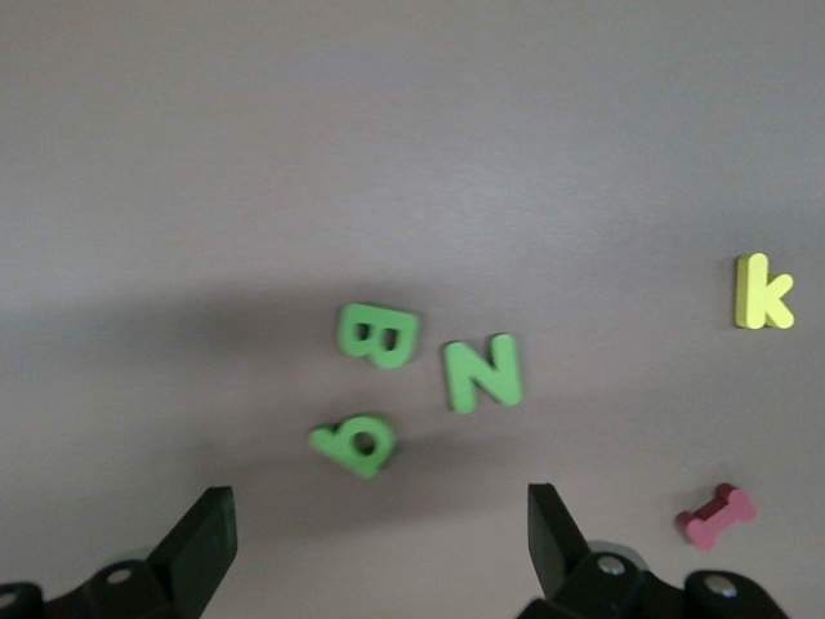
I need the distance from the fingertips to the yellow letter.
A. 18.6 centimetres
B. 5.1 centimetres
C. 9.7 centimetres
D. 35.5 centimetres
A. 18.6 centimetres
